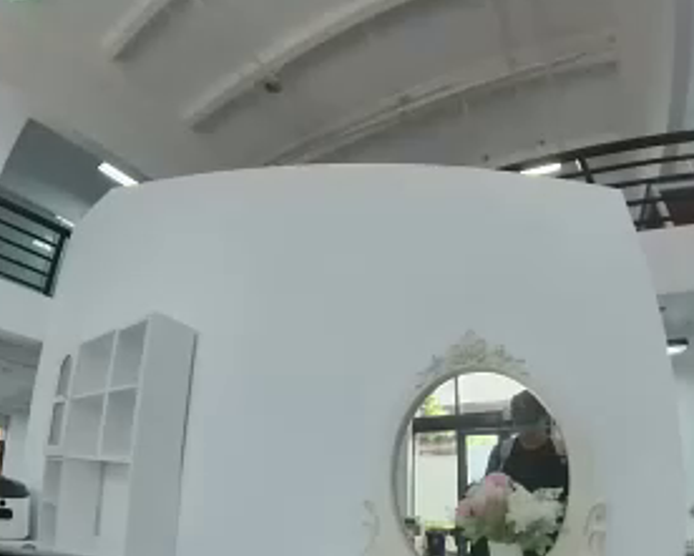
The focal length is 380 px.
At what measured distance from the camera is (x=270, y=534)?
0.968 meters

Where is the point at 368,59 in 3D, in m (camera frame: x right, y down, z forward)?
(0.308, -2.668, 4.721)

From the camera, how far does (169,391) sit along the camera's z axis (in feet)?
4.445

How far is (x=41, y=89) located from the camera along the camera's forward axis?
11.328 ft

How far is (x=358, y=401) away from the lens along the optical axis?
41.76 inches

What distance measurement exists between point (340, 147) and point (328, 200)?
4.169m

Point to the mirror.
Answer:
[479, 476]

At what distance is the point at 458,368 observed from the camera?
979 millimetres

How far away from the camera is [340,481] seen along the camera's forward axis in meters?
0.960

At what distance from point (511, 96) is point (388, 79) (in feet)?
5.239

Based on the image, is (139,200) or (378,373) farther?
(139,200)

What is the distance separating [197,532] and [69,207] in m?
4.568

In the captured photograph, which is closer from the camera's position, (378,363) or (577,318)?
(577,318)

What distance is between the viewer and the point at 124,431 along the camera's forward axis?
123.9 centimetres

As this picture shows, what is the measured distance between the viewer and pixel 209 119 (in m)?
5.085

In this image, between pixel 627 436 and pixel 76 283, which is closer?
pixel 627 436

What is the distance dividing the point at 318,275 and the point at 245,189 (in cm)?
76.3

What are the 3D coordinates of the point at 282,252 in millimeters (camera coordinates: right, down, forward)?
(-247, -103, 1519)
